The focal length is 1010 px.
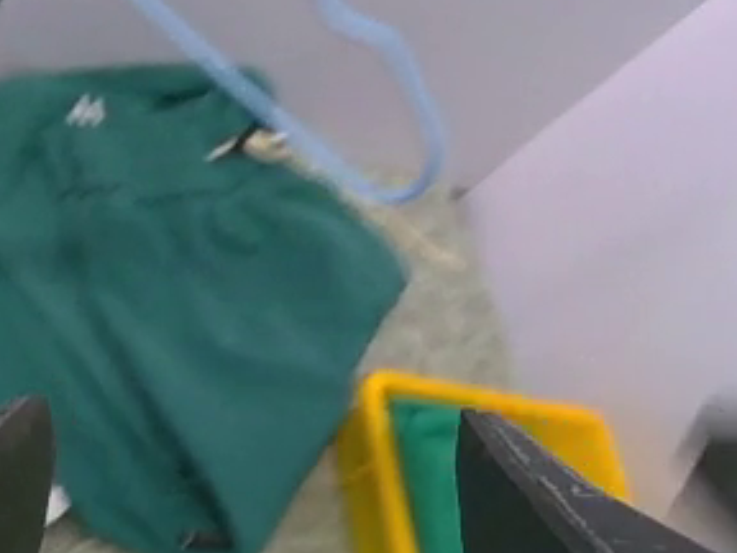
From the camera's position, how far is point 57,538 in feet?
1.741

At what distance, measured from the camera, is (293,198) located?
28.91 inches

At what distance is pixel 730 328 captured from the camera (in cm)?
76.8

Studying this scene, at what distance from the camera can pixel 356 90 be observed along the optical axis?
803 mm

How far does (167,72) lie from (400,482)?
33.1 centimetres

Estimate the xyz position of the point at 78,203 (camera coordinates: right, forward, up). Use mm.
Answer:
(-181, 615, 45)

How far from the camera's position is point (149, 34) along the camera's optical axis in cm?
68.9

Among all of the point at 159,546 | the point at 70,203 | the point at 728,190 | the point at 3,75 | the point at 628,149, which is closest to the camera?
the point at 159,546

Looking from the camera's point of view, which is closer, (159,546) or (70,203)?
(159,546)

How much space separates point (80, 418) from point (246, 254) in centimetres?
18.1

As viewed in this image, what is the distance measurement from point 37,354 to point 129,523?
0.110 m

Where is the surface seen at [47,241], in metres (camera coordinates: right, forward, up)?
(-0.198, 0.604, 0.021)

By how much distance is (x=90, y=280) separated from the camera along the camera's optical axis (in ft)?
1.971

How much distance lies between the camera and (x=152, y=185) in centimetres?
64.8

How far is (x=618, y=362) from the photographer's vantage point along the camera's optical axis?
2.738 ft

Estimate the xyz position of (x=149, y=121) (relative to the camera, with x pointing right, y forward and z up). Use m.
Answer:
(-0.151, 0.684, 0.106)

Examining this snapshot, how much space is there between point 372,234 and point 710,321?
0.265 meters

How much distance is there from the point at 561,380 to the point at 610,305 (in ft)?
0.254

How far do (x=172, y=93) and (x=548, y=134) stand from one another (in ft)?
1.186

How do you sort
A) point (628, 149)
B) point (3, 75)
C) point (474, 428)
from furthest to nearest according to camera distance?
point (628, 149) → point (3, 75) → point (474, 428)

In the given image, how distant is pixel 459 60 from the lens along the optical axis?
2.640 feet

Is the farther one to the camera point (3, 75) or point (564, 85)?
point (564, 85)

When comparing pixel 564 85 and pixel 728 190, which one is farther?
pixel 564 85
